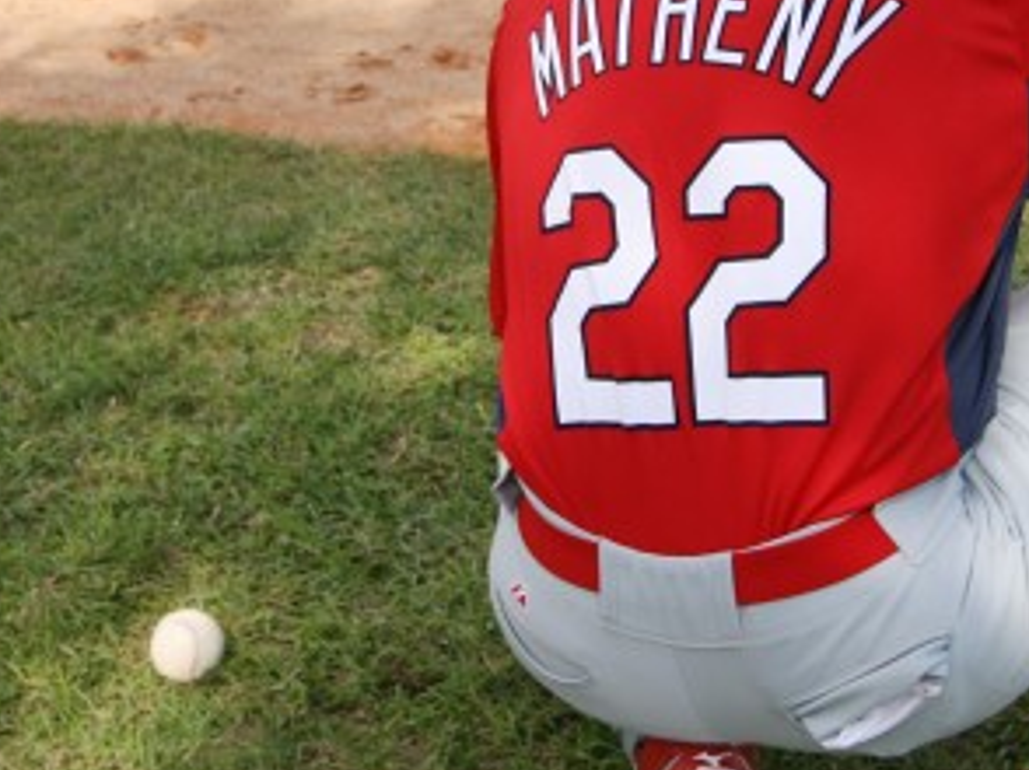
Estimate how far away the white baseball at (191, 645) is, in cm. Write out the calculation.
Endpoints: (146, 647), (225, 646)
Real span ~ 10.8 cm
Apparent span = sqrt((225 - 146)**2 + (647 - 646)**2) = 79 px
Focal length ~ 1760 px
Distance = focal length * real span / apparent span = 1760 * 10.8 / 79 = 240.6 cm
